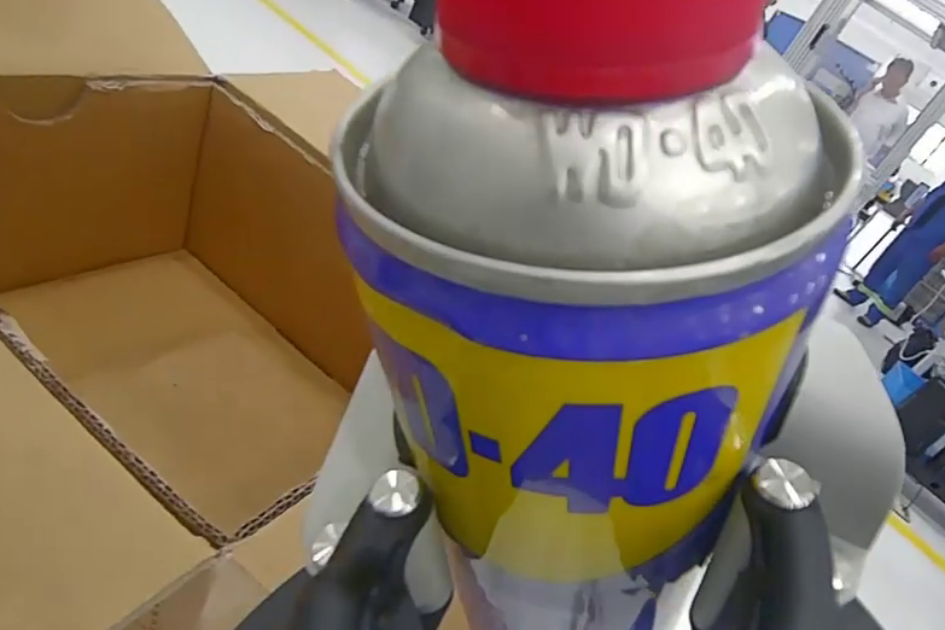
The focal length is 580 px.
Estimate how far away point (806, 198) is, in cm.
6.3
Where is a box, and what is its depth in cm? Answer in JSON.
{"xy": [93, 338], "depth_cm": 38.9}
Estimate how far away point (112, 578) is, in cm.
16.6
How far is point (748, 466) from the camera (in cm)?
9.0
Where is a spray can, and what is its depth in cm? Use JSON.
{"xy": [591, 214], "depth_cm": 5.6}
